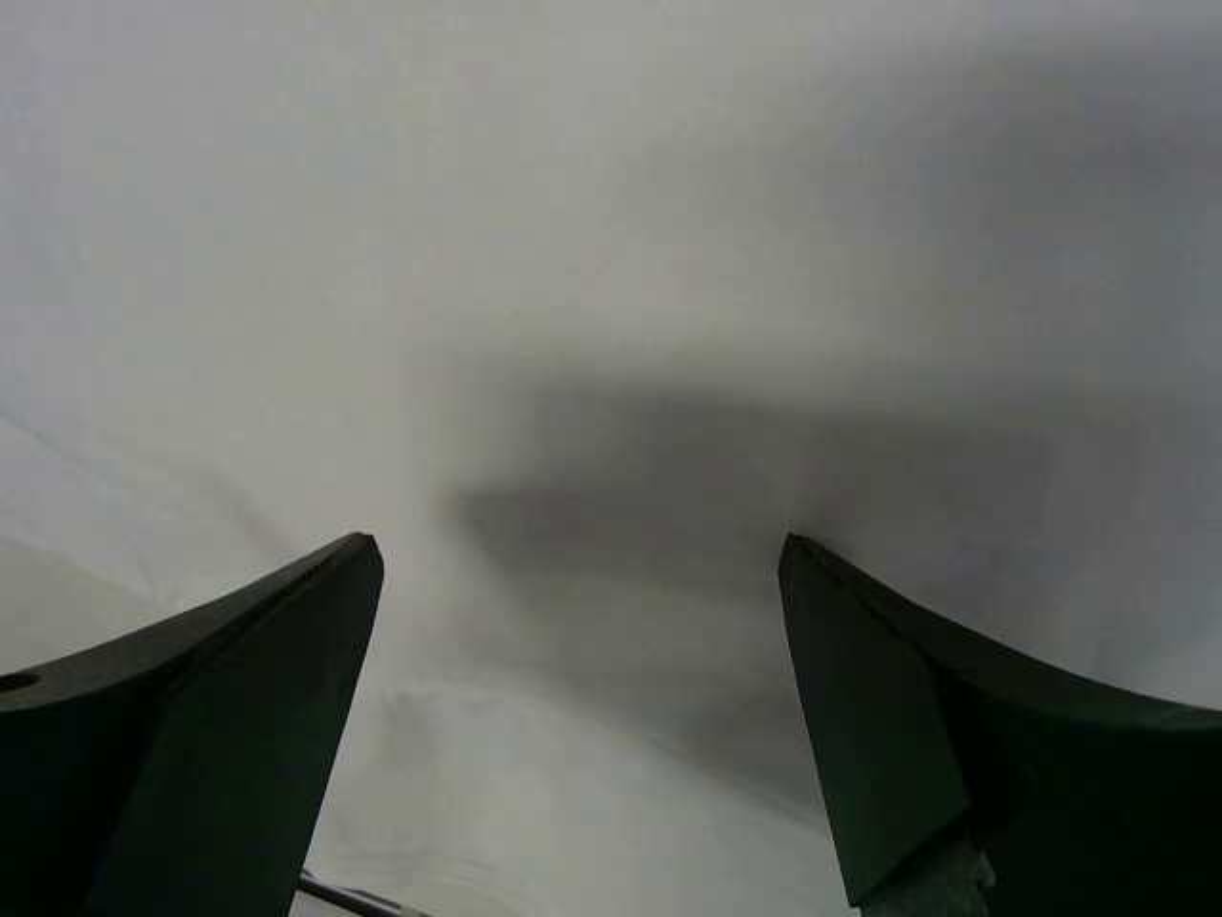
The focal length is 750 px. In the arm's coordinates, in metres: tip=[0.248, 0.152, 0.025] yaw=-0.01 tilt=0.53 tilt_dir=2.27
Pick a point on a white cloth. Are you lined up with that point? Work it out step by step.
White cloth: at (569, 297)
Spot straight below the gripper: (608, 514)
Offset right in the image ≈ -0.006 m
Offset up in the image ≈ 0.047 m
Image right, in the arm's axes = (cos(yaw), sin(yaw)) = (cos(-0.01), sin(-0.01)) = (1.000, -0.010)
Image up, in the arm's axes = (-sin(yaw), cos(yaw)) = (0.010, 1.000)
Move = offset right × image right + offset up × image up = -0.006 × (1.000, -0.010) + 0.047 × (0.010, 1.000) = (-0.006, 0.047) m
New position = tip + move = (0.248, 0.152) + (-0.006, 0.047) = (0.242, 0.199) m
Length of the move = √((-0.006)² + 0.047²) = 0.047 m
Lined up (within 0.02 m)? 0.047 ≥ 0.02, so no
